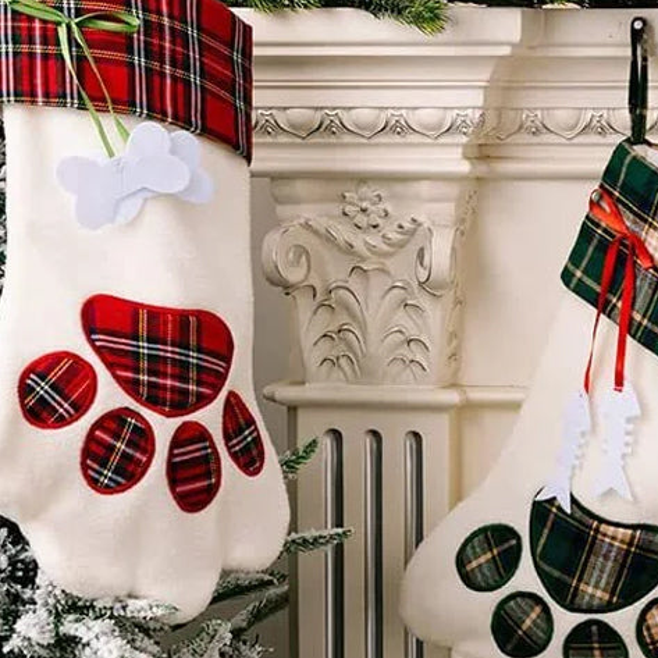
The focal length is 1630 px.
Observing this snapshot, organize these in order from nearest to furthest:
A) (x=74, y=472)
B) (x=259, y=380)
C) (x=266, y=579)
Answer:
(x=74, y=472) < (x=266, y=579) < (x=259, y=380)

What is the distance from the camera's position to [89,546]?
1.01 meters

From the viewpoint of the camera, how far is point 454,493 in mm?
1378

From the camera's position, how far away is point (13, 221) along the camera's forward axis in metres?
1.03

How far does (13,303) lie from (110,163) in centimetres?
11

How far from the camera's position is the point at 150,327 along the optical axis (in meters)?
1.04

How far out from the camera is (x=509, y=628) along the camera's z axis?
1.30 m

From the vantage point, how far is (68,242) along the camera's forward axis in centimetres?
104

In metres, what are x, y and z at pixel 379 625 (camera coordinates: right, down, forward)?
(0.04, 0.25, 1.38)

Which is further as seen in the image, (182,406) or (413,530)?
(413,530)

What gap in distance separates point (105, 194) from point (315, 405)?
381 millimetres

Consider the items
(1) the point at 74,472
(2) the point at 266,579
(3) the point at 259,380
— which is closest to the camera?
(1) the point at 74,472

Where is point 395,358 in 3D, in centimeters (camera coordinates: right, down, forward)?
(6, 2, 134)

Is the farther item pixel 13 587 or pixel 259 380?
pixel 259 380

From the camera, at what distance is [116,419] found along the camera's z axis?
1.02 metres

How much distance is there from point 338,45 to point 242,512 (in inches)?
15.2

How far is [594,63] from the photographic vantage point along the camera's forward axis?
4.25 ft

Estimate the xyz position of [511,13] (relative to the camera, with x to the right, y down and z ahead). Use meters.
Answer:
(0.14, -0.24, 1.23)

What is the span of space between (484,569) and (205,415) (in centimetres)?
35

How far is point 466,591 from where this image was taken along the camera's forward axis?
1.31m

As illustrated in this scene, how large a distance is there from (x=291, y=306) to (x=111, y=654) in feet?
1.46

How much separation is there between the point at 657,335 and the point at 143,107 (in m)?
0.43

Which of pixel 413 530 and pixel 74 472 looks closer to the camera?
pixel 74 472
